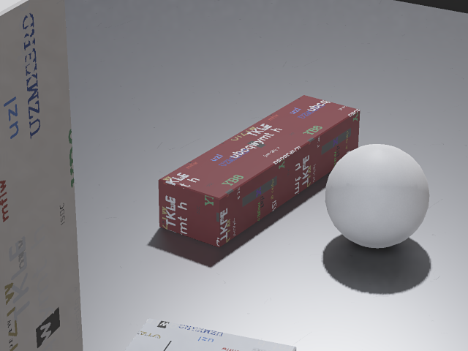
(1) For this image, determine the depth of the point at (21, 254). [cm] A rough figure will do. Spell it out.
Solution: Forty-six centimetres.
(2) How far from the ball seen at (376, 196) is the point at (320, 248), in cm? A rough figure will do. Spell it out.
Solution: Six centimetres.
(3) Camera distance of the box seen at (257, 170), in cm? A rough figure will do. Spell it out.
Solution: Eighty-seven centimetres.
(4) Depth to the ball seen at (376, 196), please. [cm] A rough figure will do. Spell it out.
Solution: Eighty-one centimetres.
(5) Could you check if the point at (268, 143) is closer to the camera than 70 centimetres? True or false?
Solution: False.
